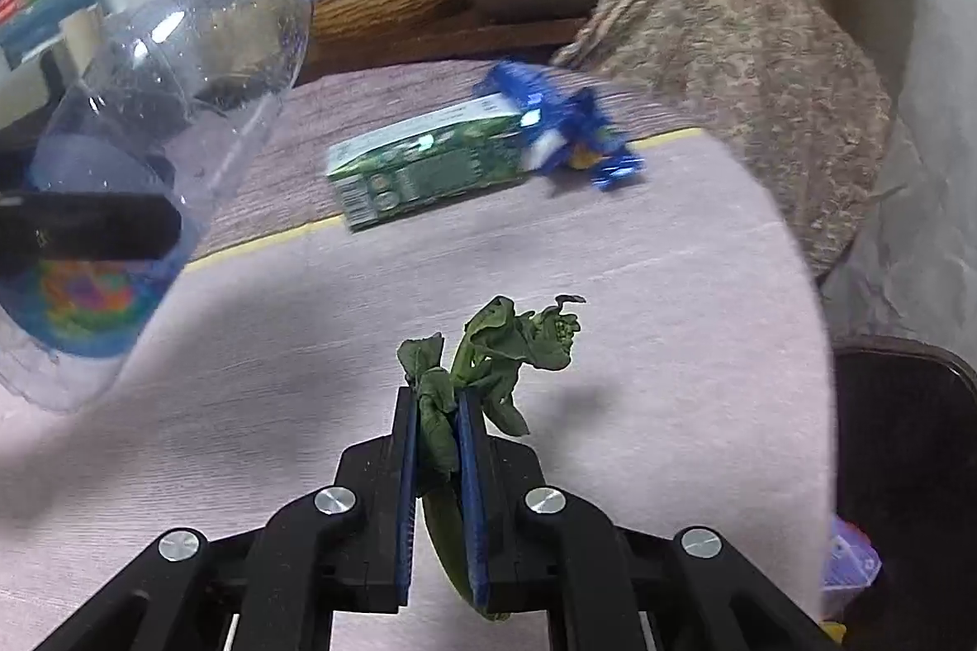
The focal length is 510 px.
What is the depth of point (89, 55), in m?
0.75
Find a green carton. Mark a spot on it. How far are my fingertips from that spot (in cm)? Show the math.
Where the fingertips would meet: at (440, 413), depth ≈ 12.9 cm
Green carton: at (428, 167), depth ≈ 29.8 cm
Forward = object depth - fingertip depth = 29.8 - 12.9 = 16.9 cm
Right of the fingertips ≈ -0.6 cm
Down from the fingertips ≈ -9.9 cm
Distance = √(forward² + right² + down²) = √(16.9² + (-0.6)² + (-9.9)²) = 19.6 cm
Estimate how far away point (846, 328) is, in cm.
64.9
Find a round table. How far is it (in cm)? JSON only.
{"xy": [271, 402], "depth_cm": 22.5}
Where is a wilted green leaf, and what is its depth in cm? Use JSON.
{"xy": [494, 345], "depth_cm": 13.0}
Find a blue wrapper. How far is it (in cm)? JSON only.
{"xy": [576, 130], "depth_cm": 26.7}
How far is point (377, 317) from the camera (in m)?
0.26
